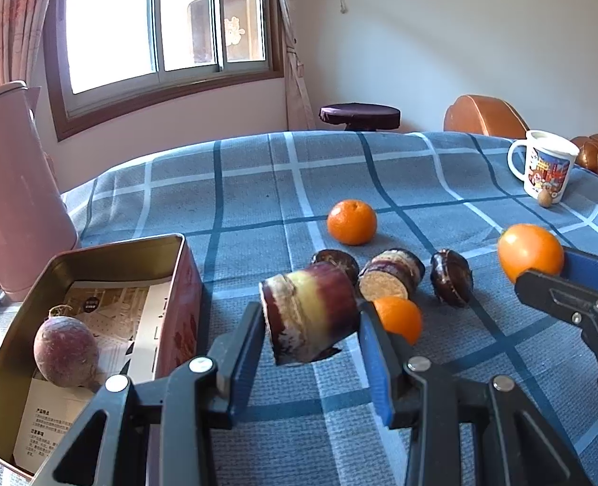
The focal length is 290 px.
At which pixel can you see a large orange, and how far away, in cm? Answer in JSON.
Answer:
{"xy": [531, 252], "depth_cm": 10.8}

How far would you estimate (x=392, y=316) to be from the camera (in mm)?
162

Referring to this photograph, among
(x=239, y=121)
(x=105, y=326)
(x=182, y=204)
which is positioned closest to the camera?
(x=105, y=326)

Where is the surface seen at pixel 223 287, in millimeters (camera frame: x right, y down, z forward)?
(-63, 37, 236)

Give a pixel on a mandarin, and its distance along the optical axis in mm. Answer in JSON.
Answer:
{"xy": [352, 221], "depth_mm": 263}

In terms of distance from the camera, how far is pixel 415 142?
1.296 feet

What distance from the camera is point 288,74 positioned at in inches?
82.34

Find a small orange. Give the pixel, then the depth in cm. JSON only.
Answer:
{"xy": [398, 319], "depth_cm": 16.0}

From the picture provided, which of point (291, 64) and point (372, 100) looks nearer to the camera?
point (291, 64)

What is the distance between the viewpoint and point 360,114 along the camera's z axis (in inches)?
71.69

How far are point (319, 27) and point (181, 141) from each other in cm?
169.7

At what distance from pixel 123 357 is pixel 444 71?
262.5cm

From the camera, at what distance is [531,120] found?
1740 mm

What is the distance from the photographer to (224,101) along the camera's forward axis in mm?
1556

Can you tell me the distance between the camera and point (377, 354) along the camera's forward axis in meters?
0.085

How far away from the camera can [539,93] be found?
1577 millimetres

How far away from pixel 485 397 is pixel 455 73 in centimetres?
259.7

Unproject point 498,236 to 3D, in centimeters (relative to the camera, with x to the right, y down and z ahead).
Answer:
(22.0, -0.6, 26.5)

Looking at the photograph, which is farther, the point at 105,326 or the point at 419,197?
the point at 419,197

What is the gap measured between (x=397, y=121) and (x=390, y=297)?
2.061 metres
